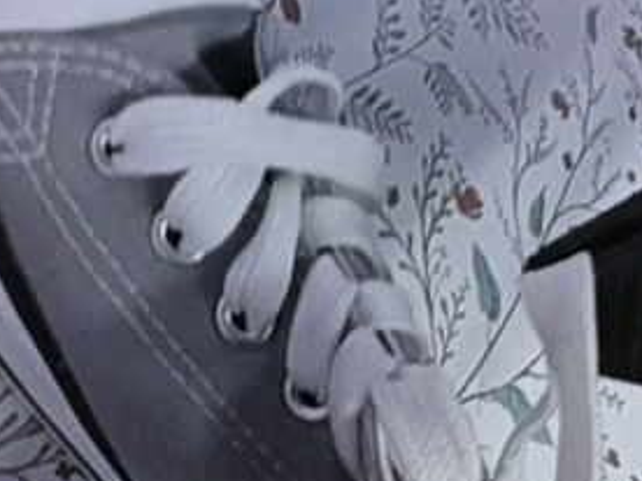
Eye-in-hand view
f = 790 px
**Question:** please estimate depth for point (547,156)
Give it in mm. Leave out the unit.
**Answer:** 275

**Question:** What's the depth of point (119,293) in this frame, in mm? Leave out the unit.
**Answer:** 117

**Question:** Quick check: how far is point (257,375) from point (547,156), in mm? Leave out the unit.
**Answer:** 186

